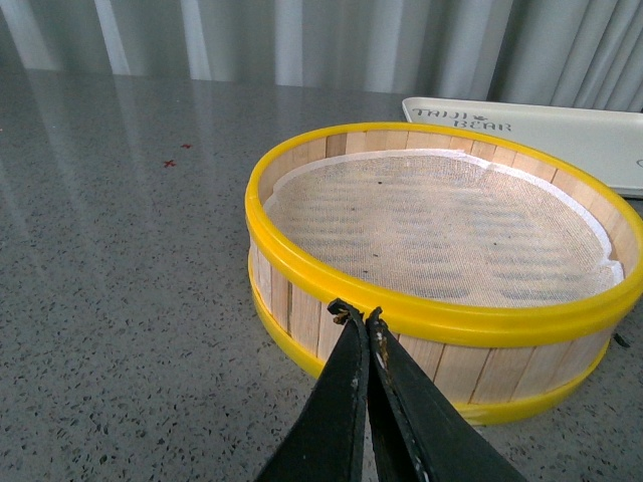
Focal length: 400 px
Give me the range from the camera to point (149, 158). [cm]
40.3 cm.
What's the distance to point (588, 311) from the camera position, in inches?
6.1 in.
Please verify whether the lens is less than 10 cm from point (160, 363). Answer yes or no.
No.
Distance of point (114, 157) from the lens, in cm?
40.1 cm.
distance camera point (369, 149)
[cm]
32.6 cm.
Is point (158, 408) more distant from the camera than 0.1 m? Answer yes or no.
Yes.
